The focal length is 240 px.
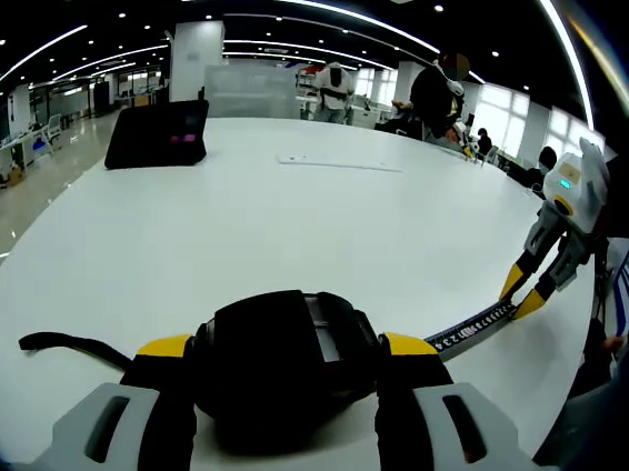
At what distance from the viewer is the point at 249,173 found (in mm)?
394

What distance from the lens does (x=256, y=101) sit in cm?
96.1

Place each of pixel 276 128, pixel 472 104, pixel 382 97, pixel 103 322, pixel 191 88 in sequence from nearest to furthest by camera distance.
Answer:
pixel 103 322
pixel 276 128
pixel 191 88
pixel 472 104
pixel 382 97

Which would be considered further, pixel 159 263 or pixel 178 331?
pixel 159 263

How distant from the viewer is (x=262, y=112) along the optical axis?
0.995 metres

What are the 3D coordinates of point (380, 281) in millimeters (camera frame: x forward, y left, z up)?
(226, -66, -46)

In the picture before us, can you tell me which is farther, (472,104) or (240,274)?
(472,104)

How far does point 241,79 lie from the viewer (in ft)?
2.910

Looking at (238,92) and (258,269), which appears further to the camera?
(238,92)

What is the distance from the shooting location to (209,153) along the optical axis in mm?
464

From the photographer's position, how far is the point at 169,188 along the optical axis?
0.312 meters

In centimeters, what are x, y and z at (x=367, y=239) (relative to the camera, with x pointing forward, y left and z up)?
(28.2, -6.4, -0.5)

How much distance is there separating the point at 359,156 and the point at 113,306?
615mm

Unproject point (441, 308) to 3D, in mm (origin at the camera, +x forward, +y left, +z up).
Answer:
(205, -129, -73)

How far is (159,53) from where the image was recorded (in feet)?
10.949

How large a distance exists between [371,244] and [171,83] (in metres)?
5.019

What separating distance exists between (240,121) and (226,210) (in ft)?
2.367

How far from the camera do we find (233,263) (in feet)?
0.695

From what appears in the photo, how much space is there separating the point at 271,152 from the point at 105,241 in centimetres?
40.5

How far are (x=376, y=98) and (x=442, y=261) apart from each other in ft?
22.895

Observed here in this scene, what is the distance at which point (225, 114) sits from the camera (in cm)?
92.4

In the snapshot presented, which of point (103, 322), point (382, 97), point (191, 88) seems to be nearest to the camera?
point (103, 322)

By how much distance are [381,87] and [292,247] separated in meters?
7.184
